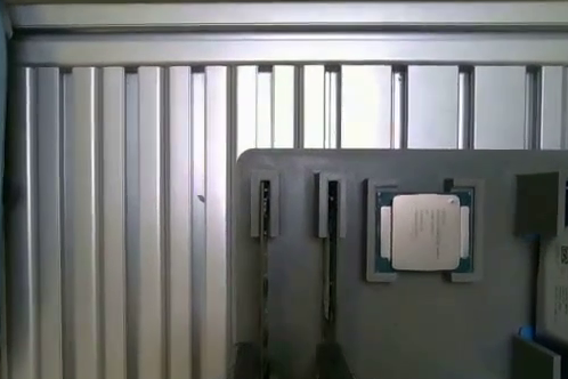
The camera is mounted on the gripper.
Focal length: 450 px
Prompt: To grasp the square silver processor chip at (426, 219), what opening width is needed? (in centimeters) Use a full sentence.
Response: The breadth of the square silver processor chip at (426, 219) is about 3.8 cm.

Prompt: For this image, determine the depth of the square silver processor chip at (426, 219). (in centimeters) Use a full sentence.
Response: The square silver processor chip at (426, 219) appears at a camera distance of 24.6 cm.

